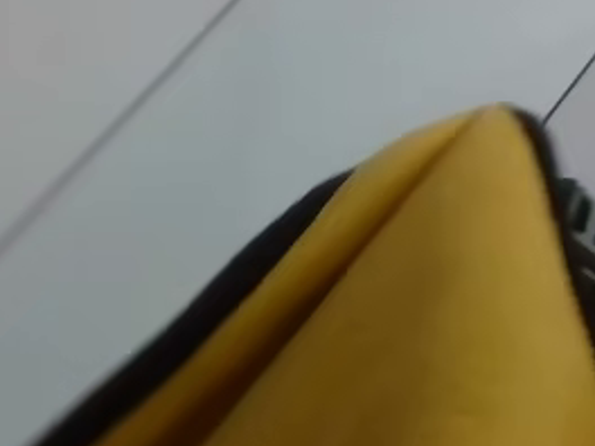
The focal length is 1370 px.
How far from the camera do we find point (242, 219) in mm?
771

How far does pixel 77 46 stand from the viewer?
605 millimetres

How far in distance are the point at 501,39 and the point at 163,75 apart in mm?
335

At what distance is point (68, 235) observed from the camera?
2.142 ft

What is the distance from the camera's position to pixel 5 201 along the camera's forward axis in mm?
607

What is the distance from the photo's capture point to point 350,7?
2.518 feet

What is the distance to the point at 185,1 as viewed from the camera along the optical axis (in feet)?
2.143

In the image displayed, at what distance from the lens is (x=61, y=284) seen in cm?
66.5

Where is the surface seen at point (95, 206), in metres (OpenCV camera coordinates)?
(-0.097, -0.008, 0.660)

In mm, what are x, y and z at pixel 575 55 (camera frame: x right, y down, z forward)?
(200, -121, 1033)

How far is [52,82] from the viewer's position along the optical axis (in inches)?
23.67

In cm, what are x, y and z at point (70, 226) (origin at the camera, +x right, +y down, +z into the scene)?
(-10.8, 0.1, 65.1)

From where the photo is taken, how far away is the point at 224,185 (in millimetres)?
742
